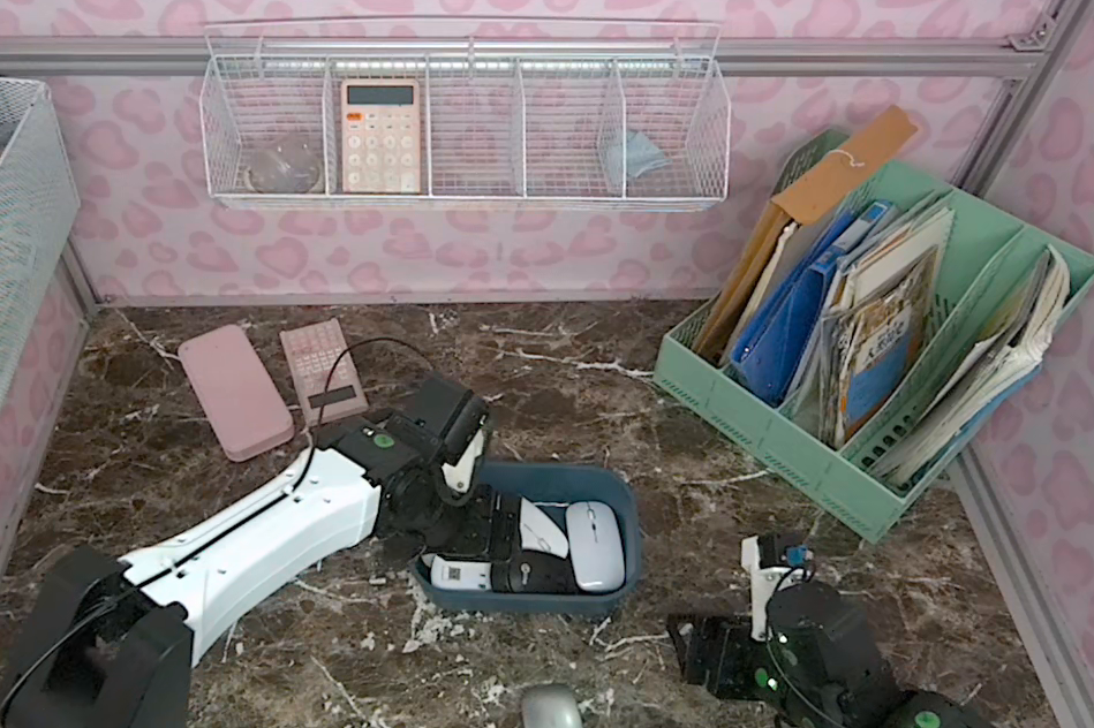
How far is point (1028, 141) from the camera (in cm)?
102.9
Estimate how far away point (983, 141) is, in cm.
105.6
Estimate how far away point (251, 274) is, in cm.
124.1
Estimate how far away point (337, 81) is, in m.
0.961
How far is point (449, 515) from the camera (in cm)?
73.4
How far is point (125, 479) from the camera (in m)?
1.049
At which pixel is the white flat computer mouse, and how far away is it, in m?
(536, 532), 0.957 m
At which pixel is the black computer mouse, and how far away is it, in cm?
(534, 574), 90.4 cm
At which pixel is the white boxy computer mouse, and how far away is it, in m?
(446, 574), 0.906 m
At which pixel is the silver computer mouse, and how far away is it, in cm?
(553, 727), 86.6 cm
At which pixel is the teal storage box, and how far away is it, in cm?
(548, 483), 100.4 cm
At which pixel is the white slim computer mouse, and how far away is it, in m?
(597, 555), 0.952 m
